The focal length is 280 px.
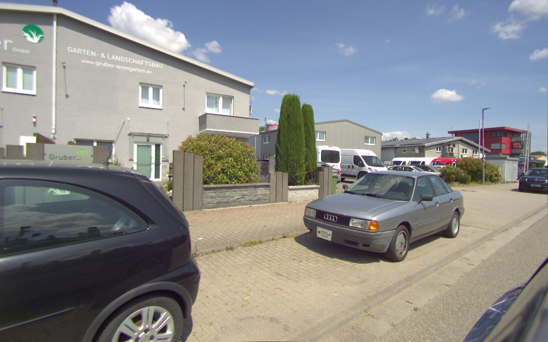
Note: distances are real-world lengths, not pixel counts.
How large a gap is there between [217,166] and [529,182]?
2142 centimetres

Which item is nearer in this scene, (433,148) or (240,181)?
(240,181)

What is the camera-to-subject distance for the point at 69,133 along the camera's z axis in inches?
544

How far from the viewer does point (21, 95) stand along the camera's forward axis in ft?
42.4

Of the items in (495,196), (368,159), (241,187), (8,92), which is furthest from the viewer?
(368,159)

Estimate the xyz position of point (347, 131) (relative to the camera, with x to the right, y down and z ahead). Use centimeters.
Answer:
(1091, -489, 4014)

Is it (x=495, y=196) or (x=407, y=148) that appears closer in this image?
(x=495, y=196)

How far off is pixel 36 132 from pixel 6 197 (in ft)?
40.1

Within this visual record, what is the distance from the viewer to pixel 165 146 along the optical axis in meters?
16.0

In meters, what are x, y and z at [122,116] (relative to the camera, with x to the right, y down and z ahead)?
(-7.80, -2.58, 14.95)

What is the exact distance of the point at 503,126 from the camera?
67.8 m

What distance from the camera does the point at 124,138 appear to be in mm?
15004

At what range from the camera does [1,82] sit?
41.3 ft

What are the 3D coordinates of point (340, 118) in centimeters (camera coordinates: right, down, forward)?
(976, -661, 3944)

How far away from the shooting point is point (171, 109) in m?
16.1

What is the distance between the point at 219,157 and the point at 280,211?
2430mm

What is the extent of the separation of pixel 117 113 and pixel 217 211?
10.6 m

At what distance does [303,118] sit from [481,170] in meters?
22.9

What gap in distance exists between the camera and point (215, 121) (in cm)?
1587

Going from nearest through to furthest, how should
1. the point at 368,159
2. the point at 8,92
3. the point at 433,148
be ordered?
the point at 8,92 → the point at 368,159 → the point at 433,148

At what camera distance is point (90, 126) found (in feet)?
46.7

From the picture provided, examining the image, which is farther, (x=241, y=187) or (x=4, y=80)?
(x=4, y=80)

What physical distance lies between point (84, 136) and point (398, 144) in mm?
45677
